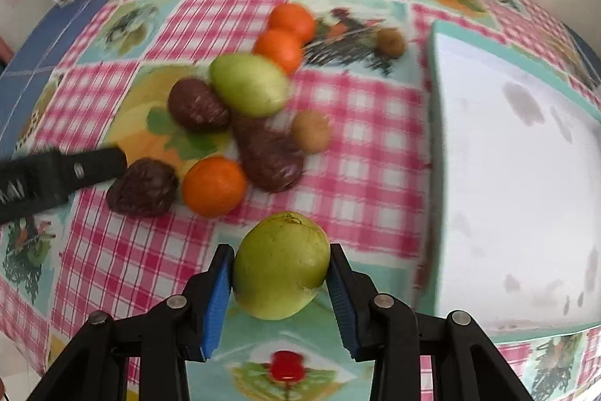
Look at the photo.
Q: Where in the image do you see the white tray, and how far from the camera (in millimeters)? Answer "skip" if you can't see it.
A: 435,144, 149 mm
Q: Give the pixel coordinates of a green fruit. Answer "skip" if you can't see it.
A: 281,267
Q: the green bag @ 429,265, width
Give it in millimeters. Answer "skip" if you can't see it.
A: skip
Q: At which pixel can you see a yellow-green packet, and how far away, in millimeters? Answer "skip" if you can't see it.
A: skip
